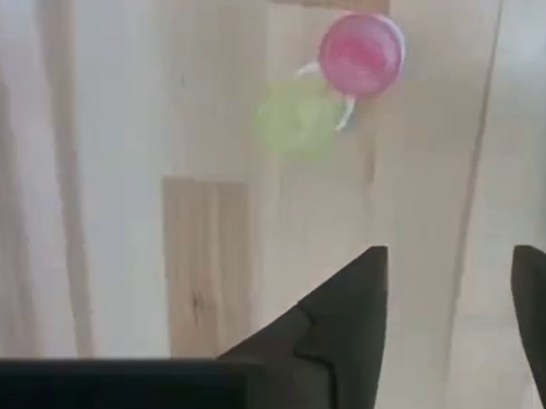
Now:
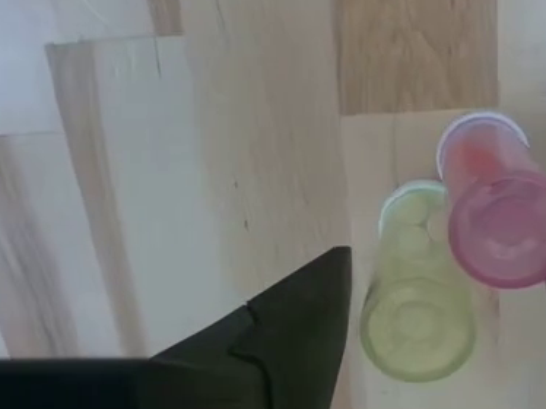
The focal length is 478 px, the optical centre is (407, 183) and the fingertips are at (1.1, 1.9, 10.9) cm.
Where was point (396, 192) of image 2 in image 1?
[305, 65]
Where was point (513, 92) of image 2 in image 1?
[399, 7]
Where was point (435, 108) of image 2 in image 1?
[341, 8]
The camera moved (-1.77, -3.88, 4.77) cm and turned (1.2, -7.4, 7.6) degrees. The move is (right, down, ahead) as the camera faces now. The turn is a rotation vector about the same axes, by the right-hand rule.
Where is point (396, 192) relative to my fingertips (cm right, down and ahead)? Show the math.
Same point in image 1: (305, 65)
Lens distortion: small
With the camera's turn undone = (305, 65) rotated by (-1.2, 7.4, -7.6) degrees = (355, 88)
Shift in y = 88 - 192 = -104 px
Pixels from centre = 88 - 183 = -95 px
Depth = (focal length * move down - pixels from centre * move ahead) / shift = (478 * (-3.88) - (-95) * 4.77) / (-104) = (-1854.64 - (-453.15)) / (-104) = -1401.49 / (-104) = 13.5 cm
Right of the camera = (x - centre x) * depth / focal length = (396 - 407) * 13.5 / 478 = -0.3 cm
Down from the camera = (y - centre y) * depth / focal length = (192 - 183) * 13.5 / 478 = 0.3 cm
Offset = (right, down, depth) - fingertips = (-0.3, 0.3, 13.5) - (1.1, 1.9, 10.9) = (-1.4, -1.6, 2.6) cm
Is that point where the fingertips would close? no
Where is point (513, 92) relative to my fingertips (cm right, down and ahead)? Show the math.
Same point in image 1: (399, 7)
Lens distortion: small
With the camera's turn undone = (399, 7) rotated by (-1.2, 7.4, -7.6) degrees = (438, 16)
Shift in y = 16 - 92 = -76 px
Pixels from centre = 16 - 183 = -167 px
Depth = (focal length * move down - pixels from centre * move ahead) / shift = (478 * (-3.88) - (-167) * 4.77) / (-76) = (-1854.64 - (-796.59)) / (-76) = -1058.05 / (-76) = 13.9 cm
Right of the camera = (x - centre x) * depth / focal length = (513 - 407) * 13.9 / 478 = 3.1 cm
Down from the camera = (y - centre y) * depth / focal length = (92 - 183) * 13.9 / 478 = -2.6 cm
Offset = (right, down, depth) - fingertips = (3.1, -2.6, 13.9) - (1.1, 1.9, 10.9) = (2.0, -4.5, 3.0) cm
Is that point where the fingertips would close? no
